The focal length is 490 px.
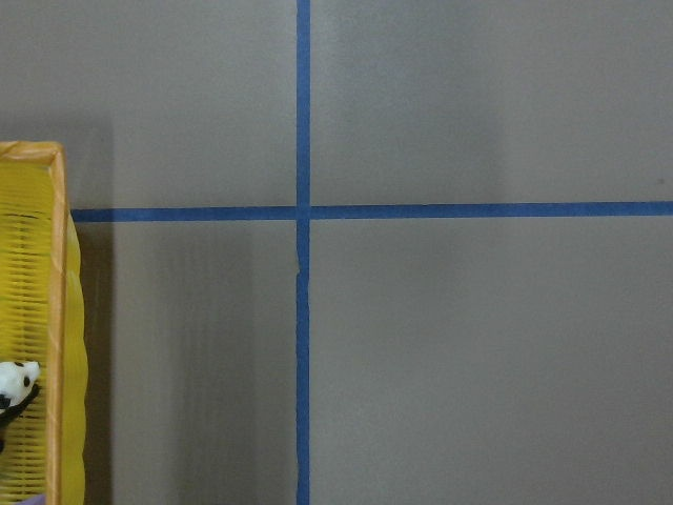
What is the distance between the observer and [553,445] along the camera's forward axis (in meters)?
0.352

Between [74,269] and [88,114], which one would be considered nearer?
[74,269]

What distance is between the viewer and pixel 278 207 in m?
0.366

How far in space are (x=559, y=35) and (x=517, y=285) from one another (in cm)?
18.8

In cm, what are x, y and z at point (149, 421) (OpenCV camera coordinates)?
(-14.1, 12.8, 36.5)

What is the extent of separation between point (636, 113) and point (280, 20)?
273mm

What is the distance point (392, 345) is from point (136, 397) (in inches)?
7.73

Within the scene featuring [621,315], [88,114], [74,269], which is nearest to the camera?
[74,269]

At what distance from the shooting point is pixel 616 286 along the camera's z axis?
0.352 meters

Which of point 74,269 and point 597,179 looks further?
point 597,179

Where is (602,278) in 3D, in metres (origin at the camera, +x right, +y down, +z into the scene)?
(0.192, 0.020, 0.353)

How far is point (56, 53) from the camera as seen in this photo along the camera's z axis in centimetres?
37.7

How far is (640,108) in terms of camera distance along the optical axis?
35.5 cm

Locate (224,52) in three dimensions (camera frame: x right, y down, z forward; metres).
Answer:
(-0.086, -0.152, 0.371)

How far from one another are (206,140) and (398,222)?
6.21 inches

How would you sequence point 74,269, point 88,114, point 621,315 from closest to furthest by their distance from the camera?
point 74,269 → point 621,315 → point 88,114

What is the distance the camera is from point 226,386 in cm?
36.4

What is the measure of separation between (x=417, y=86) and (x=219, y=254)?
0.639 ft

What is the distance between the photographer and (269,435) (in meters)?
0.361

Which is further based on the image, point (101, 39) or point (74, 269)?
point (101, 39)

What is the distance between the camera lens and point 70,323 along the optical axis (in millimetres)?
321

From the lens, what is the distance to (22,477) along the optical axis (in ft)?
1.180

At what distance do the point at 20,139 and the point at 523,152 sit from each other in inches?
15.09
